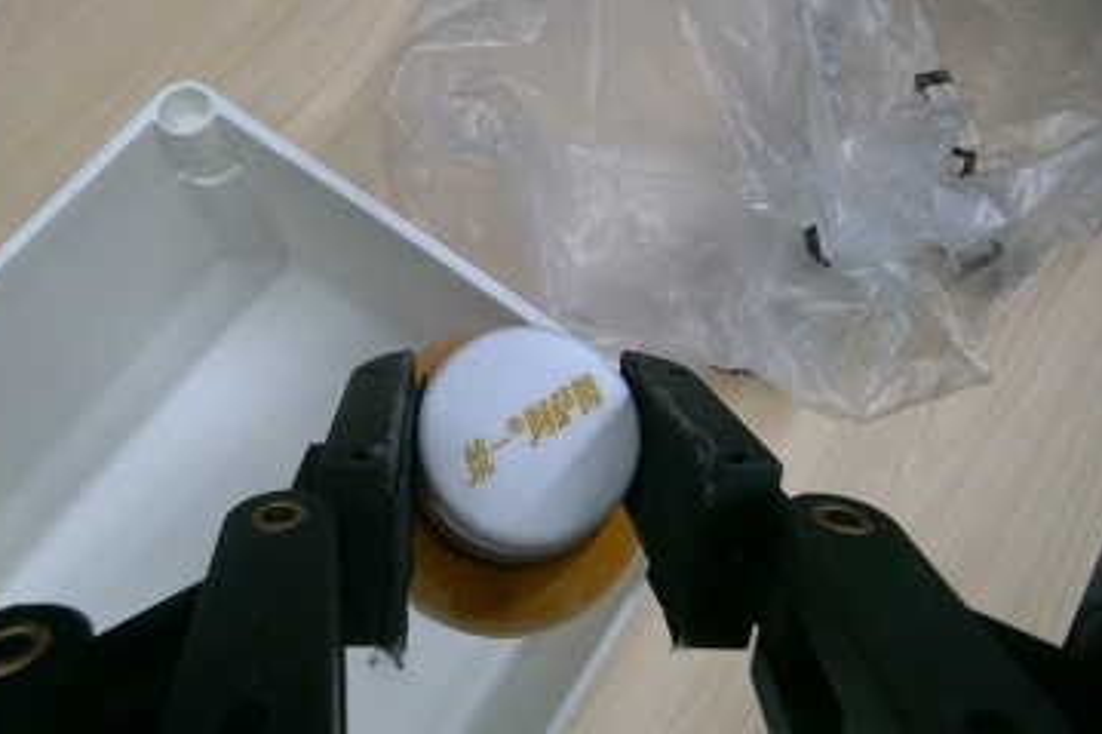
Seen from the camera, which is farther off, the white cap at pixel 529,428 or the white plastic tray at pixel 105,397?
The more distant is the white plastic tray.
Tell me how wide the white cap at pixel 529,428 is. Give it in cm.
Something like 2.9 cm.
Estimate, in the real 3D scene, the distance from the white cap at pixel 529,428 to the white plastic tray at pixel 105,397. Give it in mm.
Somewhere around 213 mm.
